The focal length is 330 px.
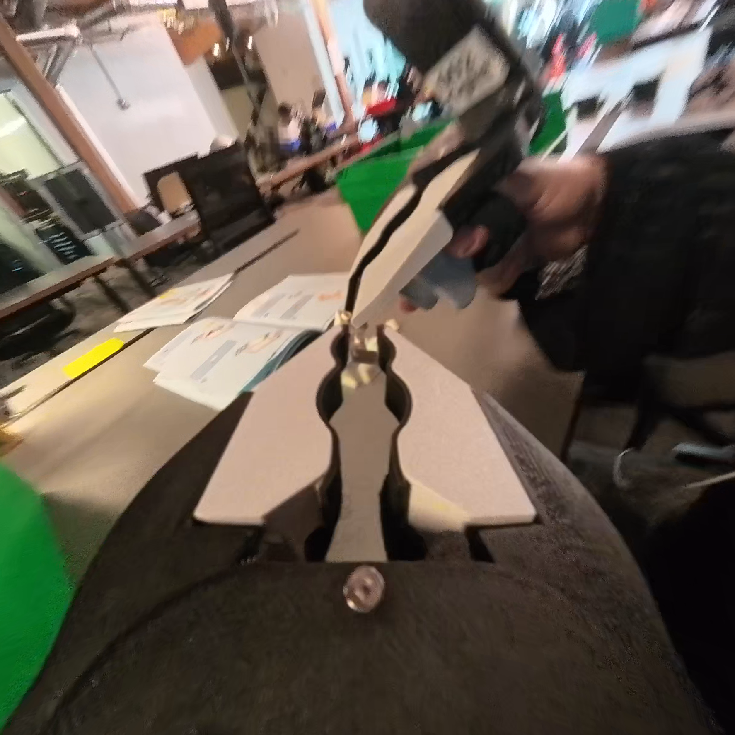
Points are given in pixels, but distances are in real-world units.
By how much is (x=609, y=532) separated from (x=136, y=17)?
7.50 metres

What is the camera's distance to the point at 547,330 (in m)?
0.23

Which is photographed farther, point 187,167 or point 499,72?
point 187,167

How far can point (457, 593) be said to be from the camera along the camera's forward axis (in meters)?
0.05

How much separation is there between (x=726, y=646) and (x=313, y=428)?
0.664 ft

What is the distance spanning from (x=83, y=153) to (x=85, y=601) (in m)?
5.56

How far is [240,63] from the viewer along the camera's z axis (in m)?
2.70

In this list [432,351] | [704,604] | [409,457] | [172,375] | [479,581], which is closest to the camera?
[479,581]

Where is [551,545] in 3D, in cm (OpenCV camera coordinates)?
(3.3, 3.2, 6.0)

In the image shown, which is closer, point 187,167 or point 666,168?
point 666,168

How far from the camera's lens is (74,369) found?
506 mm

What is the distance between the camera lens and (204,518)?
0.06m

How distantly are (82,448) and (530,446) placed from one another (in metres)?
0.41

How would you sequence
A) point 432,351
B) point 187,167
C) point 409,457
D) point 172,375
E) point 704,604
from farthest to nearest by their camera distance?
1. point 187,167
2. point 172,375
3. point 432,351
4. point 704,604
5. point 409,457

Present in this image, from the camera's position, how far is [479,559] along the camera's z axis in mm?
62

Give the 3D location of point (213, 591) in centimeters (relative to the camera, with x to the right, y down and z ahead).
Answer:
(-2.3, 3.3, 5.0)

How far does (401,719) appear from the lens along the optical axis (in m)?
0.04

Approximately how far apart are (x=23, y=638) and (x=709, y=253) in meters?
0.37

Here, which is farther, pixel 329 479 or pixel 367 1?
pixel 367 1

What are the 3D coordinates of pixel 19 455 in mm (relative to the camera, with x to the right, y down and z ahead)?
(-372, 94, 359)

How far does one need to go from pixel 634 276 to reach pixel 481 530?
0.20 meters

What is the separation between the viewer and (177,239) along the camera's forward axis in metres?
2.26

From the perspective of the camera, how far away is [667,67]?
1.26m
